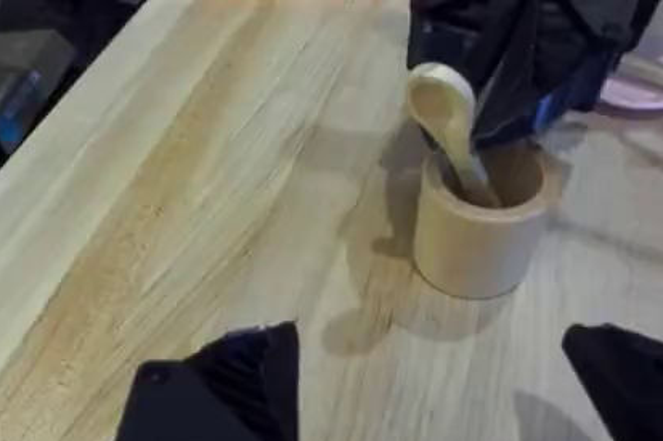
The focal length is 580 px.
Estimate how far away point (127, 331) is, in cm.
29.1
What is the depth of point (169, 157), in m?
0.36
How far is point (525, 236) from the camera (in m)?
0.25
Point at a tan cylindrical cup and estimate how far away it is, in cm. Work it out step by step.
Pixel: (474, 246)
Endpoints: (418, 220), (546, 220)
Size in the image = 546 - 418 = 128 px
True size ≈ 5.5 cm
Distance = focal length · true size / size in the image = 580 · 5.5 / 128 = 24.9 cm
